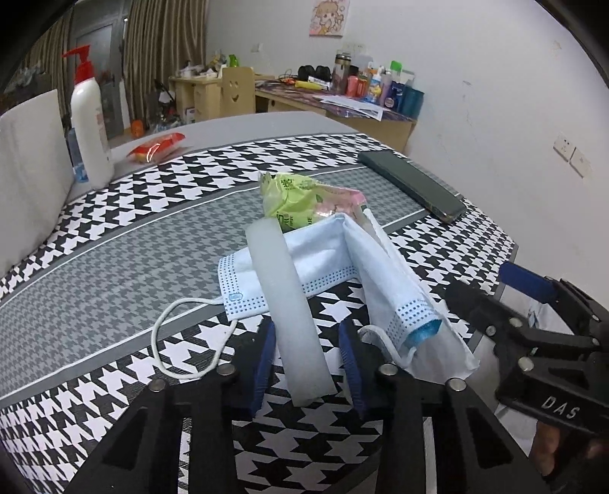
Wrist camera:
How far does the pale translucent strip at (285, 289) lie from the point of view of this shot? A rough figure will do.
Looks like 13 centimetres.
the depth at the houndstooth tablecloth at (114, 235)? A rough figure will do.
16 centimetres.
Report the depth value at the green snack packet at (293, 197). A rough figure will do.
About 15 centimetres from the camera.
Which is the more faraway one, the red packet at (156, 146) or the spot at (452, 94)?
It's the spot at (452, 94).
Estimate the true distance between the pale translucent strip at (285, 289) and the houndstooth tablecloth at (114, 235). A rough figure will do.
Approximately 17 centimetres.
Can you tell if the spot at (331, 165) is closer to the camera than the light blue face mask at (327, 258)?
no
